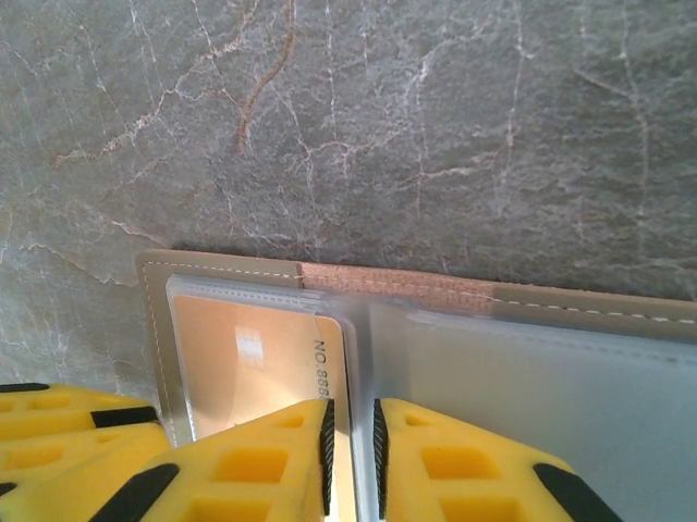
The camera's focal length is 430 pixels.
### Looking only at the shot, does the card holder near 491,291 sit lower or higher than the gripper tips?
In the shot, the card holder near 491,291 appears higher than the gripper tips.

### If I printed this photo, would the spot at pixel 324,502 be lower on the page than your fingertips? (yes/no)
Yes.

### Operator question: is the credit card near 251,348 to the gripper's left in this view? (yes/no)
yes

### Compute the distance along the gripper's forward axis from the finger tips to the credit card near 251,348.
I'd say 1.6 centimetres.

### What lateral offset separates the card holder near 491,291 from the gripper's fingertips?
Maybe 2.6 centimetres to the right.

